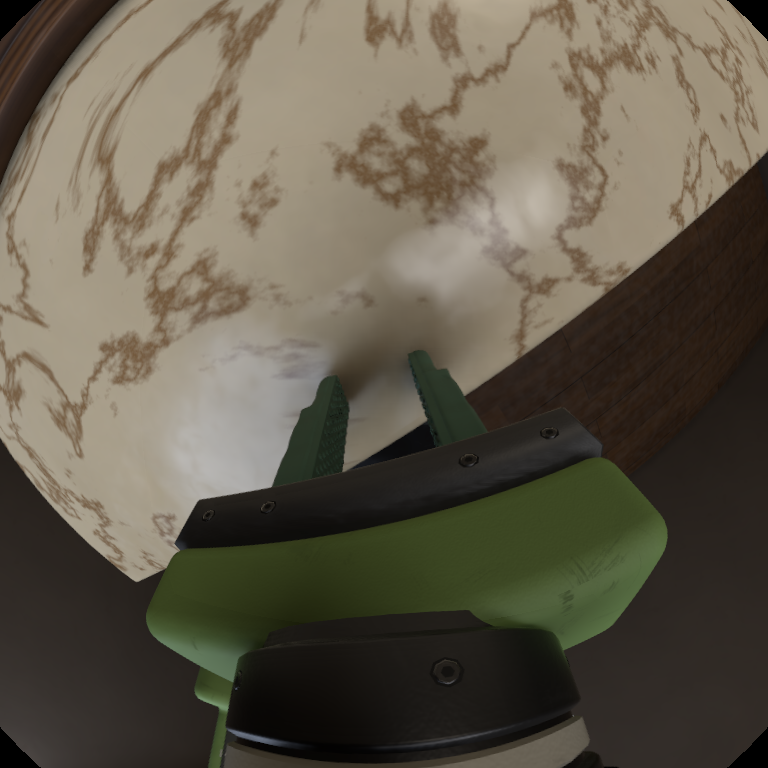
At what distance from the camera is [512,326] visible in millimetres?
175

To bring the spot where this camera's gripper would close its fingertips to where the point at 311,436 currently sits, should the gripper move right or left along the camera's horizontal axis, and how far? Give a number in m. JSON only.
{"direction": "left", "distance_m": 0.025}

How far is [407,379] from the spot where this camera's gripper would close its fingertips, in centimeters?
1.8

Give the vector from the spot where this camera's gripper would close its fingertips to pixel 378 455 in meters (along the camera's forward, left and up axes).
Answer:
(0.605, 0.010, -0.187)

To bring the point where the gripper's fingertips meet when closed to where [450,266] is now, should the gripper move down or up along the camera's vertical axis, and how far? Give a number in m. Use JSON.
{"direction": "up", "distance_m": 0.063}

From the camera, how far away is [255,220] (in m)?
0.147

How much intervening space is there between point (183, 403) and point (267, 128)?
0.191 meters

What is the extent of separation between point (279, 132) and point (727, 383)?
2.244 metres

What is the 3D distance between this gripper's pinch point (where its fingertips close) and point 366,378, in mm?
7

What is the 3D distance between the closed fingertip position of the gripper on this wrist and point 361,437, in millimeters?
44

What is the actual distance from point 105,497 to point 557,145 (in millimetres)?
535

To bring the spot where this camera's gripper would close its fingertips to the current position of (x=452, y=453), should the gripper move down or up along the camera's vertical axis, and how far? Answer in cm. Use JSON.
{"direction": "down", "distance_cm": 1.8}

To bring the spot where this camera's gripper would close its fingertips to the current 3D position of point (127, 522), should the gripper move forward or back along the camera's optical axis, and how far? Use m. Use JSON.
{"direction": "forward", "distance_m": 0.080}

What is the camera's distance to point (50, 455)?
0.750ft

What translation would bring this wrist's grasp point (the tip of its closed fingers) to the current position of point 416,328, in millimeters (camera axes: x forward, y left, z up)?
(-10, -22, 30)

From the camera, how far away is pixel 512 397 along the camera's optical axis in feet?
3.379

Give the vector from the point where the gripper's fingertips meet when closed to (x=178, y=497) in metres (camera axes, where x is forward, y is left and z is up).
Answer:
(0.052, 0.192, -0.110)

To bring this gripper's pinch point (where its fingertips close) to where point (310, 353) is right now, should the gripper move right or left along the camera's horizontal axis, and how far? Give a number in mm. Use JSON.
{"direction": "left", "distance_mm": 40}

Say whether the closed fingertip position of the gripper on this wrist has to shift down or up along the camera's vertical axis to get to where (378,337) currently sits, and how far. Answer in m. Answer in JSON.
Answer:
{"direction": "up", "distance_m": 0.025}

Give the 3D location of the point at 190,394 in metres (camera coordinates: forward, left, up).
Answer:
(0.192, 0.138, -0.007)
